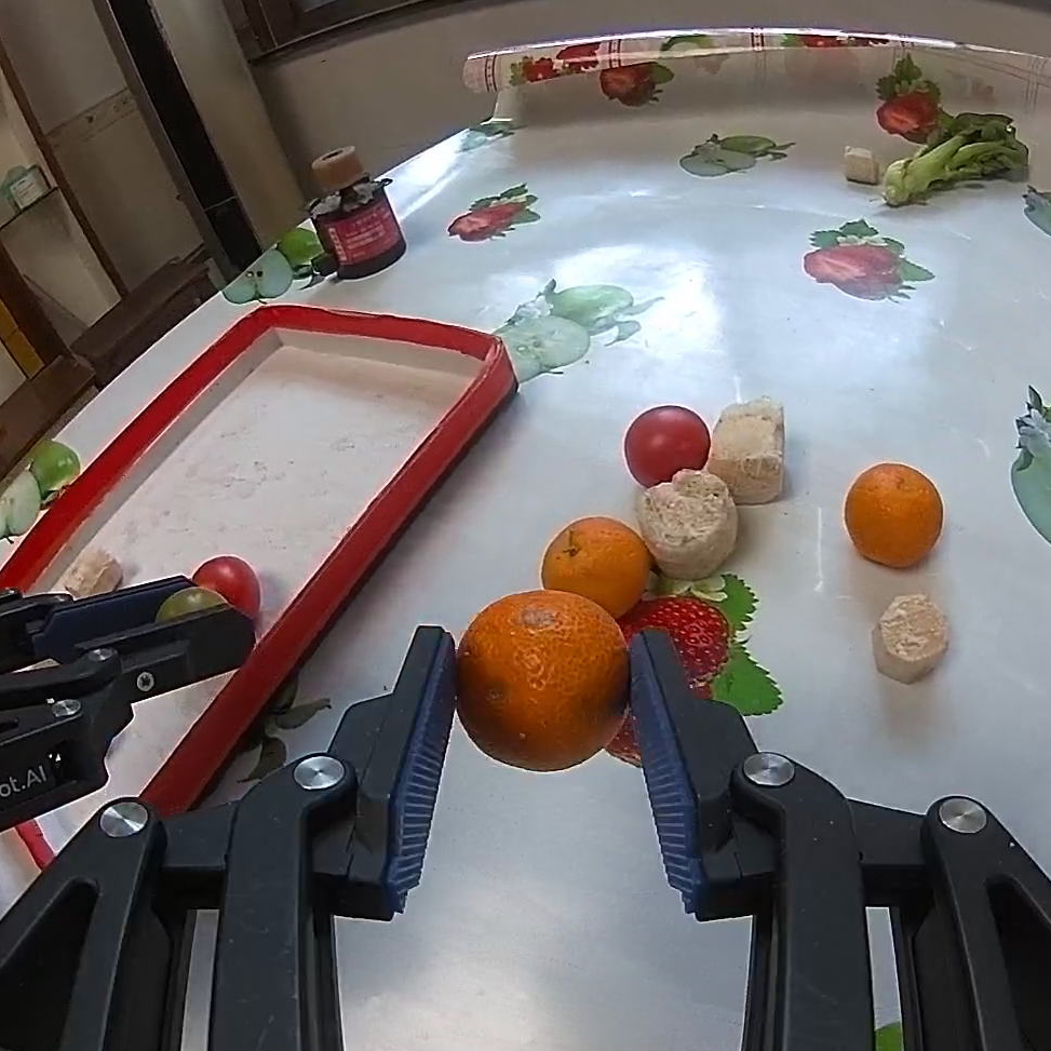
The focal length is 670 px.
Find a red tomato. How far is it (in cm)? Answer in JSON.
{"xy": [667, 440], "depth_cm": 24.0}
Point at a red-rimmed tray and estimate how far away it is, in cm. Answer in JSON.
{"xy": [36, 562], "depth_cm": 29.8}
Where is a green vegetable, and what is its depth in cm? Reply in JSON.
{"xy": [972, 143], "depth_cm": 36.6}
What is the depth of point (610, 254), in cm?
39.3
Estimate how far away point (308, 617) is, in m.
0.228
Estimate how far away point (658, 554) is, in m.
0.212
